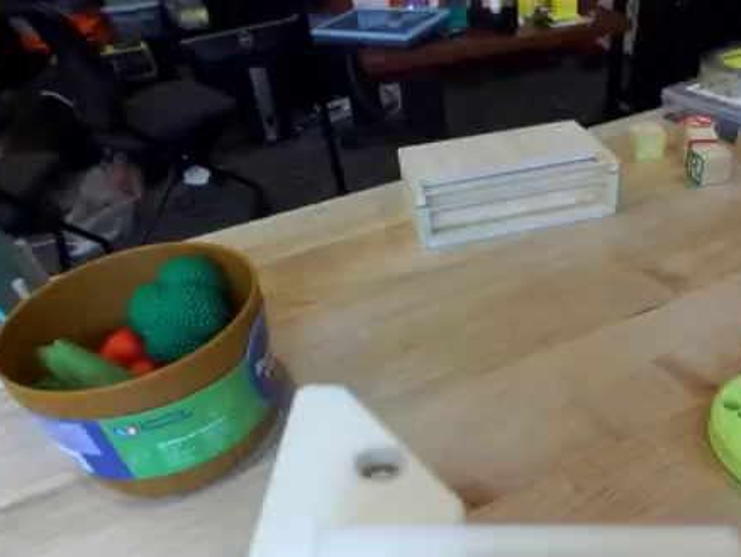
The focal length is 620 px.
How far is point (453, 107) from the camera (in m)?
3.181
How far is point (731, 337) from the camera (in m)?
0.432
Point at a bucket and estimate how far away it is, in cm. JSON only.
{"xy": [155, 432], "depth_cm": 31.7}
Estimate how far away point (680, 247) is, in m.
0.526
